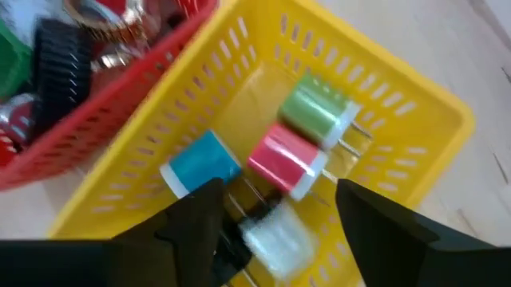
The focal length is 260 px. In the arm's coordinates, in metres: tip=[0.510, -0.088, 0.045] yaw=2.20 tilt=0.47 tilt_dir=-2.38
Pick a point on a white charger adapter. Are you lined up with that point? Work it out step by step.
White charger adapter: at (275, 234)
Where the gripper would land: (279, 186)
Error right in the image ≈ -0.002 m
Error up in the image ≈ -0.023 m
Image right, in the arm's axes = (cos(yaw), sin(yaw)) = (cos(2.20), sin(2.20)) = (-0.589, 0.808)
Image up, in the arm's axes = (-sin(yaw), cos(yaw)) = (-0.808, -0.589)
Move = error right * image right + error up * image up = -0.002 * (-0.589, 0.808) + (-0.023) * (-0.808, -0.589) = (0.020, 0.012) m
New position = tip + move = (0.510, -0.088) + (0.020, 0.012) = (0.530, -0.076) m
Distance to move = sqrt(0.020^2 + 0.012^2) = 0.023 m
Lined up (within 0.02 m)? 0.023 >= 0.02, so no
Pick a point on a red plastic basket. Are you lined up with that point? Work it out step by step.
Red plastic basket: at (136, 88)
Where the gripper would land: (279, 186)
Error right in the image ≈ -0.067 m
Error up in the image ≈ 0.047 m
Image right, in the arm's axes = (cos(yaw), sin(yaw)) = (cos(2.20), sin(2.20)) = (-0.589, 0.808)
Image up, in the arm's axes = (-sin(yaw), cos(yaw)) = (-0.808, -0.589)
Move = error right * image right + error up * image up = -0.067 * (-0.589, 0.808) + 0.047 * (-0.808, -0.589) = (0.001, -0.082) m
New position = tip + move = (0.510, -0.088) + (0.001, -0.082) = (0.511, -0.170) m
Distance to move = sqrt(0.001^2 + (-0.082)^2) = 0.082 m
Lined up (within 0.02 m)? 0.082 >= 0.02, so no
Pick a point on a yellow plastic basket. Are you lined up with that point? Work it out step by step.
Yellow plastic basket: at (383, 95)
Where the gripper would land: (279, 186)
Error right in the image ≈ 0.050 m
Error up in the image ≈ 0.043 m
Image right, in the arm's axes = (cos(yaw), sin(yaw)) = (cos(2.20), sin(2.20)) = (-0.589, 0.808)
Image up, in the arm's axes = (-sin(yaw), cos(yaw)) = (-0.808, -0.589)
Move = error right * image right + error up * image up = 0.050 * (-0.589, 0.808) + 0.043 * (-0.808, -0.589) = (-0.064, 0.015) m
New position = tip + move = (0.510, -0.088) + (-0.064, 0.015) = (0.446, -0.073) m
Distance to move = sqrt((-0.064)^2 + 0.015^2) = 0.066 m
Lined up (within 0.02 m)? 0.066 >= 0.02, so no
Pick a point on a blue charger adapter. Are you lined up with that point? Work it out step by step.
Blue charger adapter: at (200, 163)
Where the gripper would land: (279, 186)
Error right in the image ≈ -0.037 m
Error up in the image ≈ 0.011 m
Image right, in the arm's axes = (cos(yaw), sin(yaw)) = (cos(2.20), sin(2.20)) = (-0.589, 0.808)
Image up, in the arm's axes = (-sin(yaw), cos(yaw)) = (-0.808, -0.589)
Move = error right * image right + error up * image up = -0.037 * (-0.589, 0.808) + 0.011 * (-0.808, -0.589) = (0.013, -0.036) m
New position = tip + move = (0.510, -0.088) + (0.013, -0.036) = (0.523, -0.124) m
Distance to move = sqrt(0.013^2 + (-0.036)^2) = 0.038 m
Lined up (within 0.02 m)? 0.038 >= 0.02, so no
